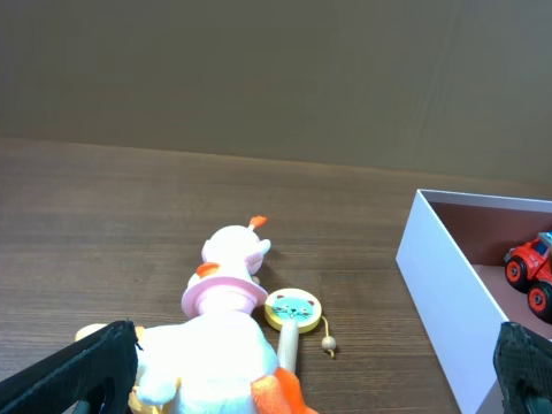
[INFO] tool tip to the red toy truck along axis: 24.3 centimeters
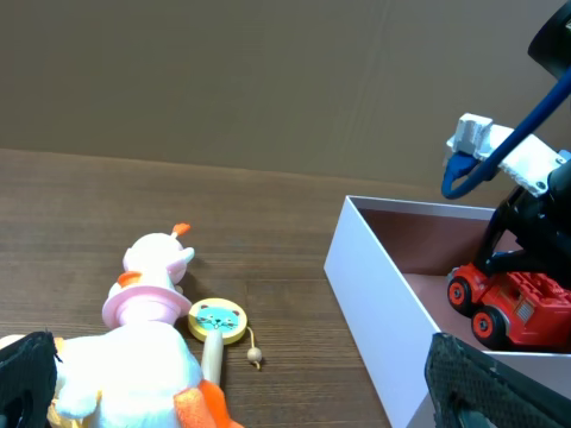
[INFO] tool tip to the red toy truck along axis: 18.7 centimeters
